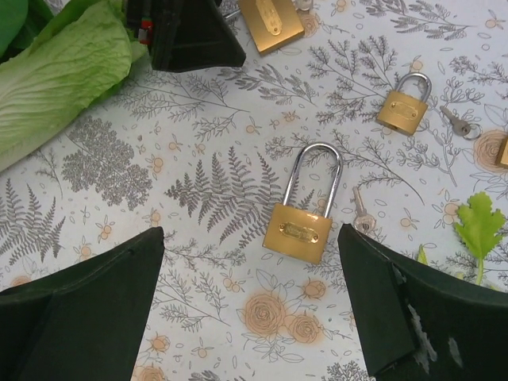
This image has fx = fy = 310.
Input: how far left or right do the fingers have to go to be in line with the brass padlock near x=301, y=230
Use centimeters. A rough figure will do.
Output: right: 4
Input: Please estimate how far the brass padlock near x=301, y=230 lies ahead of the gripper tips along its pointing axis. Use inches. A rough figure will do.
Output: 3
